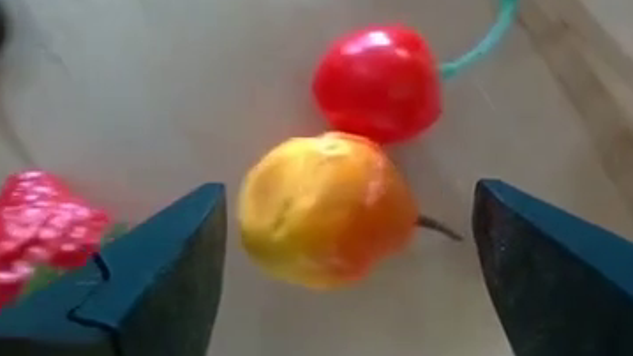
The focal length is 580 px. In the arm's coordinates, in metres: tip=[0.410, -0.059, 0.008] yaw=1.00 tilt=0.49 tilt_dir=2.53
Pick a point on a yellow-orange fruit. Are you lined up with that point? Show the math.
Yellow-orange fruit: pixel (325, 200)
Going straight down, the gripper lands at: (363, 213)
Error right in the picture ≈ -0.008 m
Error up in the picture ≈ 0.003 m
Picture right, in the arm's axes = (cos(yaw), sin(yaw)) = (cos(1.00), sin(1.00)) = (0.540, 0.841)
Picture up, in the arm's axes = (-sin(yaw), cos(yaw)) = (-0.841, 0.540)
Move = error right * picture right + error up * picture up = -0.008 * (0.540, 0.841) + 0.003 * (-0.841, 0.540) = (-0.007, -0.005) m
Target = tip + move = (0.410, -0.059) + (-0.007, -0.005) = (0.403, -0.064) m
Length of the move = sqrt((-0.007)^2 + (-0.005)^2) = 0.009 m
Lined up (within 0.02 m)? 0.009 < 0.02, so yes
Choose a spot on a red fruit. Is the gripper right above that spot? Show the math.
Red fruit: pixel (39, 229)
Going straight down, the gripper lands at: (363, 213)
Error right in the picture ≈ -0.058 m
Error up in the picture ≈ -0.003 m
Picture right, in the arm's axes = (cos(yaw), sin(yaw)) = (cos(1.00), sin(1.00)) = (0.540, 0.841)
Picture up, in the arm's axes = (-sin(yaw), cos(yaw)) = (-0.841, 0.540)
Move = error right * picture right + error up * picture up = -0.058 * (0.540, 0.841) + (-0.003) * (-0.841, 0.540) = (-0.029, -0.050) m
Target = tip + move = (0.410, -0.059) + (-0.029, -0.050) = (0.381, -0.109) m
Length of the move = sqrt((-0.029)^2 + (-0.050)^2) = 0.058 m
Lined up (within 0.02 m)? 0.058 >= 0.02, so no
